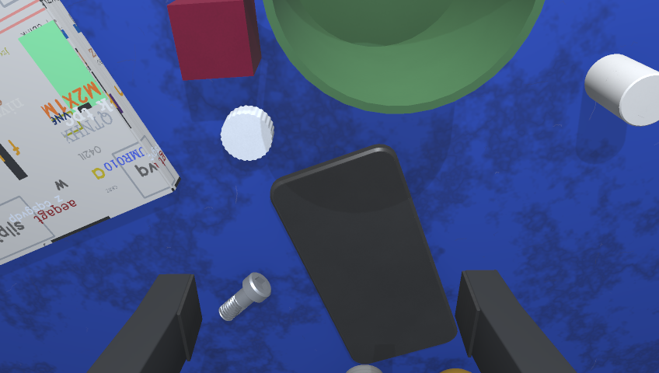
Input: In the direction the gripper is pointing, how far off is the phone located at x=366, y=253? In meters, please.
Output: About 0.128 m along the axis.
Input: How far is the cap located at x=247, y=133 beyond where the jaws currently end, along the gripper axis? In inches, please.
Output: About 4.9 in, forward only.
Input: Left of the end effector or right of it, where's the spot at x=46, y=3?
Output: Confirmed: left.
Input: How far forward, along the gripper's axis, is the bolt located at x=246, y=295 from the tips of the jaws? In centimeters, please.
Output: That'd be 12.1 cm.
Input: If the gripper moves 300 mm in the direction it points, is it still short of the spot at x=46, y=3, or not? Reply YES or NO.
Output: NO
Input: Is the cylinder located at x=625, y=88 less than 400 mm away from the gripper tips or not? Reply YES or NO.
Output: YES
